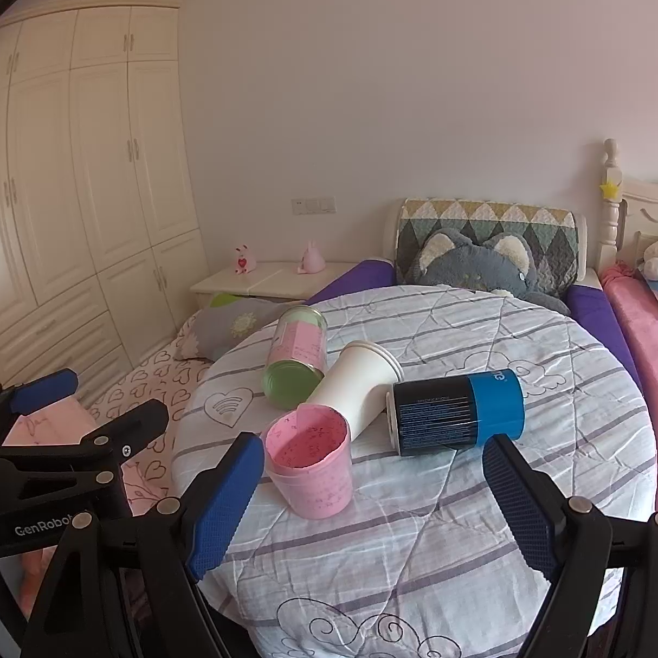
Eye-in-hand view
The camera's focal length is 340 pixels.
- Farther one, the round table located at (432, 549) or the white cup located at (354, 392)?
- The white cup
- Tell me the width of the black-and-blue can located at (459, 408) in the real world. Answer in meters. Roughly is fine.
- About 0.06 m
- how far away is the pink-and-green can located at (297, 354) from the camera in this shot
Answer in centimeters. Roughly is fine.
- About 33 cm
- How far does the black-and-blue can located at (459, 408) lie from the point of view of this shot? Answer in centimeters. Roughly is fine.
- About 26 cm
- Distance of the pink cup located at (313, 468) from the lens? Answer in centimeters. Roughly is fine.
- About 20 cm
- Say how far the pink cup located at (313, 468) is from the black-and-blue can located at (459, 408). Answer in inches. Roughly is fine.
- About 5 in
